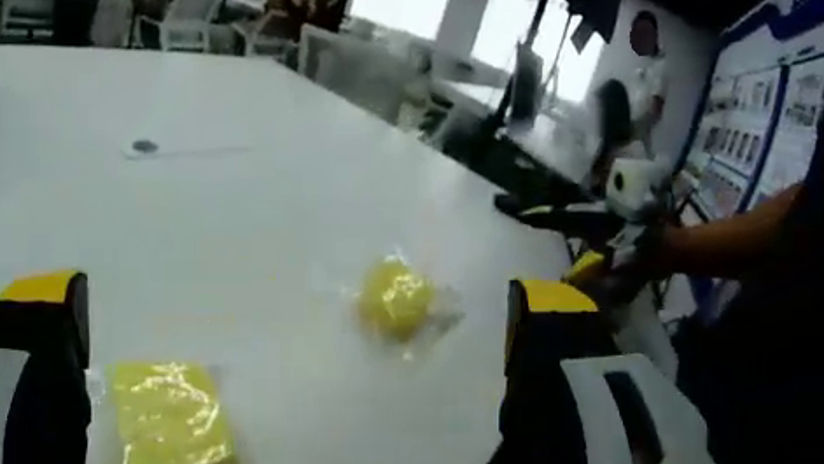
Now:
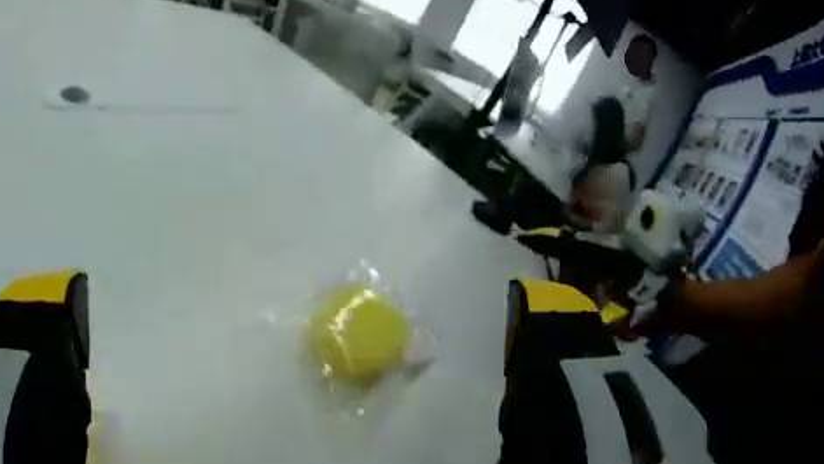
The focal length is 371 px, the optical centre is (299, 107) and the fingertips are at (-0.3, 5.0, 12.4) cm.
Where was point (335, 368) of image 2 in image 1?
[380, 324]
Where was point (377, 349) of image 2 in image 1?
[407, 308]
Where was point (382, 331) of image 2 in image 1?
[409, 295]
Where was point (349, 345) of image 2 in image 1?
[387, 303]
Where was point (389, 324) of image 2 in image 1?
[415, 289]
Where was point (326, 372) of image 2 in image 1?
[373, 330]
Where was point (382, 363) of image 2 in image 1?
[414, 319]
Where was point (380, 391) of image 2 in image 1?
[417, 342]
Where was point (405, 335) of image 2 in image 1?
[428, 296]
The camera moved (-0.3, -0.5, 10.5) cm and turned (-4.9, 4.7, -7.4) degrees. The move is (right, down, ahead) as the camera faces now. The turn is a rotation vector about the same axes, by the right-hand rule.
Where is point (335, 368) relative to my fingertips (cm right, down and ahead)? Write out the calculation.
Same point in image 1: (380, 324)
Lens distortion: too large to triangulate
Estimated depth ≈ 22.0 cm
Right of the camera ≈ 2.6 cm
Down from the camera ≈ 19.0 cm
From the fingertips = (right, down, depth) - fingertips = (2.6, 19.0, 22.0) - (-0.3, 5.0, 12.4) = (2.9, 14.0, 9.6) cm
Between the fingers? no
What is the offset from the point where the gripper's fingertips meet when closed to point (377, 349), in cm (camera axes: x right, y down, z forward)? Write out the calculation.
Same point in image 1: (407, 308)
Lens distortion: too large to triangulate
Estimated depth ≈ 23.4 cm
Right of the camera ≈ 5.9 cm
Down from the camera ≈ 18.4 cm
From the fingertips = (right, down, depth) - fingertips = (5.9, 18.4, 23.4) - (-0.3, 5.0, 12.4) = (6.2, 13.4, 11.0) cm
Between the fingers? no
